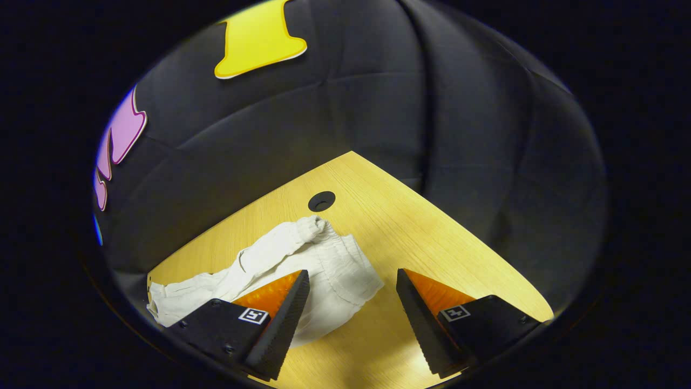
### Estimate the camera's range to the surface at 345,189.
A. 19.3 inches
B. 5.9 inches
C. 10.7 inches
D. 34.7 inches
C

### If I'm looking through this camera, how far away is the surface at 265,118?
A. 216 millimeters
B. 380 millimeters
A

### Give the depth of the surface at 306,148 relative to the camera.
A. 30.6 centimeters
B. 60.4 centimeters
A

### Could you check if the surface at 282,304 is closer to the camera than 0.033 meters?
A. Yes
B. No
B

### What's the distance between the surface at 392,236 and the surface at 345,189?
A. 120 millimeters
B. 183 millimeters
A

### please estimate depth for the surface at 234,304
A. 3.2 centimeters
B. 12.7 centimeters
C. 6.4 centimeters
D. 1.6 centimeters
C

